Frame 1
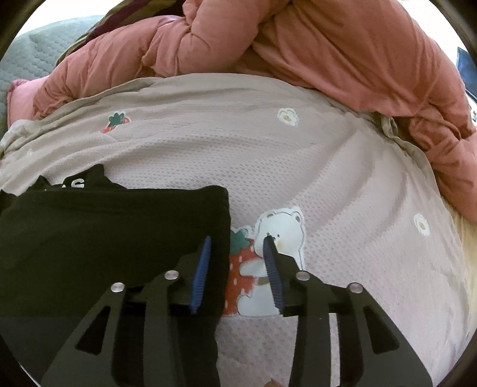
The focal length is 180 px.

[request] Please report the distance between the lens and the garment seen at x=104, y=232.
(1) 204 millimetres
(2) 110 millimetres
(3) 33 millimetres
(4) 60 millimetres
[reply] (2) 110 millimetres
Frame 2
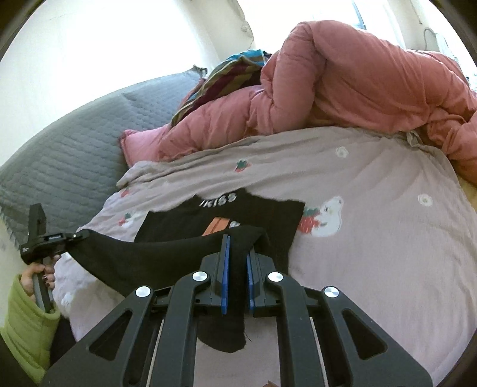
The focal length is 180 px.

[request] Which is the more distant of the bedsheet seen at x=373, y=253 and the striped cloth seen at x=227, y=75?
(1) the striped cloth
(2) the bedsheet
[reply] (1) the striped cloth
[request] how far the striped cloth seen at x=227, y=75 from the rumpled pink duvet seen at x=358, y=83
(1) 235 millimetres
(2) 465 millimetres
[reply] (2) 465 millimetres
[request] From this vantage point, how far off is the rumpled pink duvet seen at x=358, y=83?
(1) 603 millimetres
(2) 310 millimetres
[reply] (2) 310 millimetres
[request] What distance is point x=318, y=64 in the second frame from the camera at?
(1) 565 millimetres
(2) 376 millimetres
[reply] (2) 376 millimetres
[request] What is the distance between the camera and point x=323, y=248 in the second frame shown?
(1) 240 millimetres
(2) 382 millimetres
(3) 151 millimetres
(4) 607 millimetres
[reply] (1) 240 millimetres
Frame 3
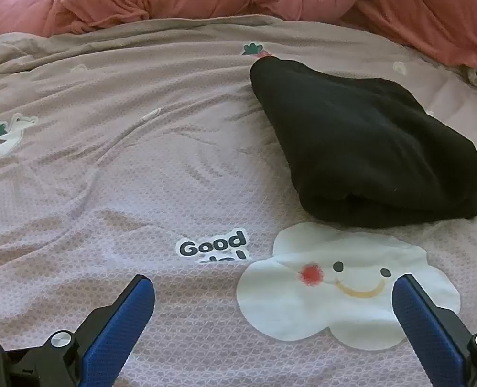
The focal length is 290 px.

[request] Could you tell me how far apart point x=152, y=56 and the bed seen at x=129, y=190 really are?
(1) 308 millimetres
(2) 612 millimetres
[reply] (1) 308 millimetres
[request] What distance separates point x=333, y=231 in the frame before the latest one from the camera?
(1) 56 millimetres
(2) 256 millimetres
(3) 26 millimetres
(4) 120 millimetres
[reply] (2) 256 millimetres
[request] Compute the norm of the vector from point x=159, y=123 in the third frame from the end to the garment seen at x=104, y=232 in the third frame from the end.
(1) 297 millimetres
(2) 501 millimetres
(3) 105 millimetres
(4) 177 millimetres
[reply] (4) 177 millimetres
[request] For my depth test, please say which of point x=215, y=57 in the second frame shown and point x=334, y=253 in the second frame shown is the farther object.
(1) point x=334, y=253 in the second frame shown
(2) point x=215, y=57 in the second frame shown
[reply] (2) point x=215, y=57 in the second frame shown
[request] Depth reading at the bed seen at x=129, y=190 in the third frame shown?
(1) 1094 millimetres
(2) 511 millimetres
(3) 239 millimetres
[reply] (3) 239 millimetres
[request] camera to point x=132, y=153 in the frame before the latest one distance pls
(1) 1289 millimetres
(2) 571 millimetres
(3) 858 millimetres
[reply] (3) 858 millimetres
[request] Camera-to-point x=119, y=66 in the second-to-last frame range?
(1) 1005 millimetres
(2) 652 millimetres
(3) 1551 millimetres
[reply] (1) 1005 millimetres
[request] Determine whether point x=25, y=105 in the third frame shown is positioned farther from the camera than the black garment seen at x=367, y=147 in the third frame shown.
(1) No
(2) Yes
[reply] (2) Yes
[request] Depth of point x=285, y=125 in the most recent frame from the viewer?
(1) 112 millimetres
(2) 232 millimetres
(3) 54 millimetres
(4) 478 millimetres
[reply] (2) 232 millimetres
